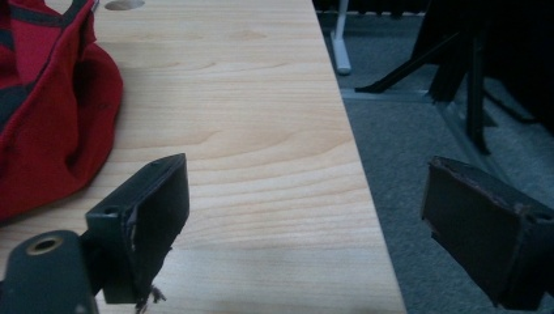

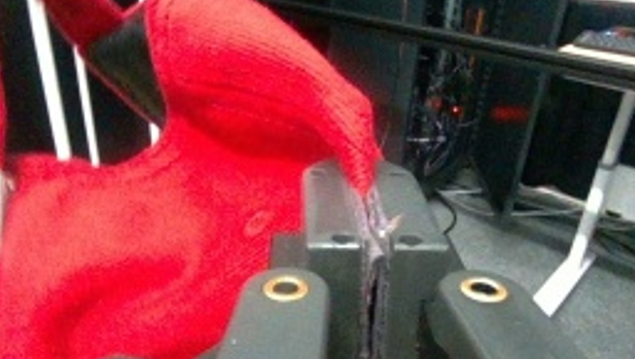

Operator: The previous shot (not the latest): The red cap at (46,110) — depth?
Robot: 132 millimetres
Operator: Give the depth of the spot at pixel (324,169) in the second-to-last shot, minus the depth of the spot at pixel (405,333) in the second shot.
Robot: 85 millimetres
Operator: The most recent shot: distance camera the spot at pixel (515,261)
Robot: 1808 millimetres
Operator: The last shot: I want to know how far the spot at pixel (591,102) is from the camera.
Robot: 1958 millimetres
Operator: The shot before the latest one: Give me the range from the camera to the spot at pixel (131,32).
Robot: 309 millimetres
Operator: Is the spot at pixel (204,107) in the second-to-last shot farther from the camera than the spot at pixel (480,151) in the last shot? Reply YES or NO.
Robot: NO
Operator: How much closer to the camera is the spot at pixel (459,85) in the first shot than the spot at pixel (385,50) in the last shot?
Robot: 348 millimetres
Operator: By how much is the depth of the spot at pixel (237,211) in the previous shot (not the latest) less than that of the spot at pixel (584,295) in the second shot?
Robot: 1511 millimetres
